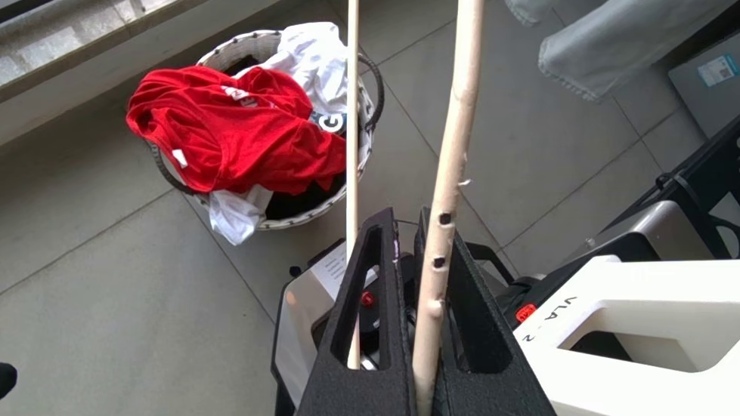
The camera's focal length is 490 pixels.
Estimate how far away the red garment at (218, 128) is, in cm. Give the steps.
True size ≈ 31.9 cm
Edges: (130, 127), (322, 131)
Apparent size = √((322 − 130)² + (131 − 127)²) = 192 px
Distance = focal length × true size / apparent size = 490 × 31.9 / 192 = 81.4 cm
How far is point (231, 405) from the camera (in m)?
1.16
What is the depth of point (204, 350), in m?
1.15
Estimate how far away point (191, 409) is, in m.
1.13
